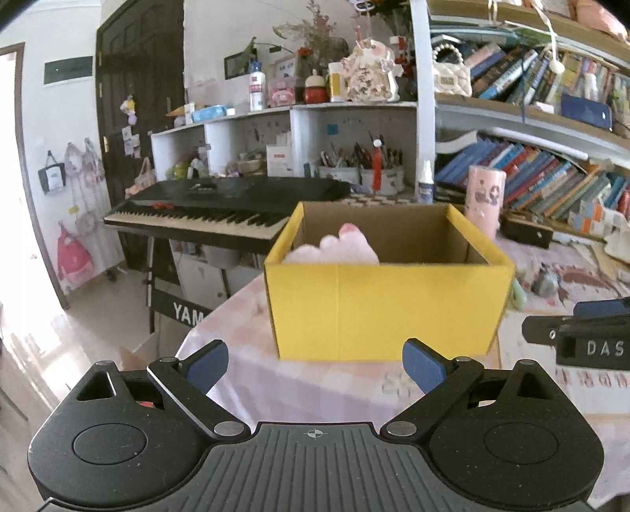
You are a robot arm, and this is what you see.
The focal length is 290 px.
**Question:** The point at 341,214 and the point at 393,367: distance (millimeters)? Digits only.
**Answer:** 242

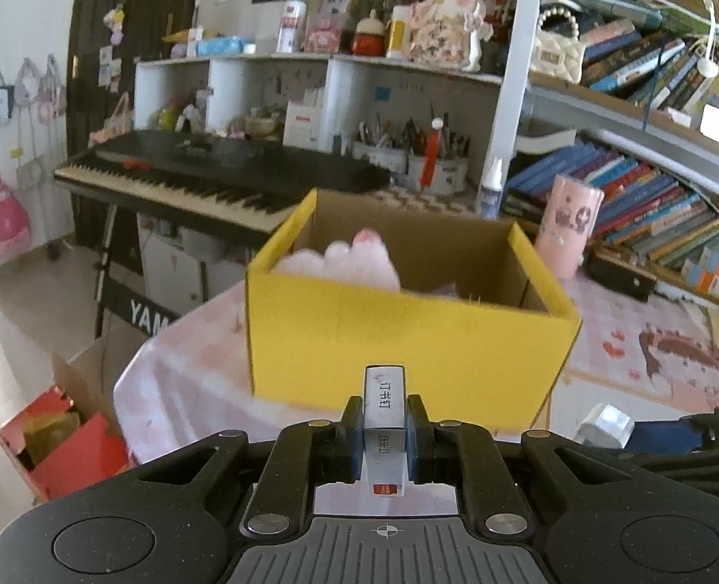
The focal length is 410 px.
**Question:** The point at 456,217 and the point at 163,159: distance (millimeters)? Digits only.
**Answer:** 777

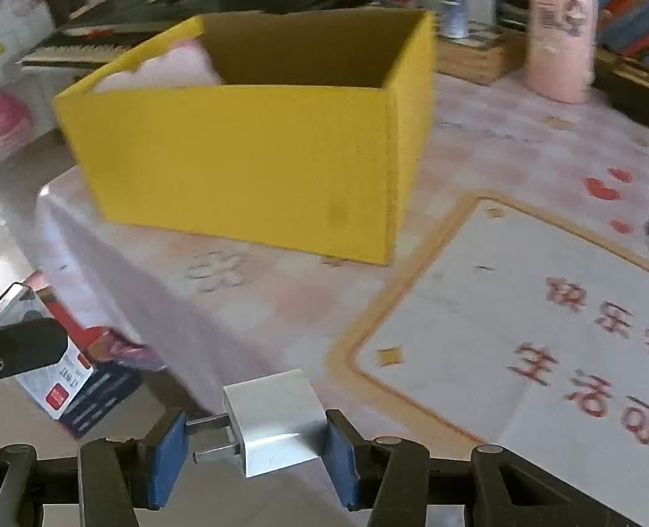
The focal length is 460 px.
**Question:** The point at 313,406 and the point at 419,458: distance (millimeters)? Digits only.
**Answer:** 51

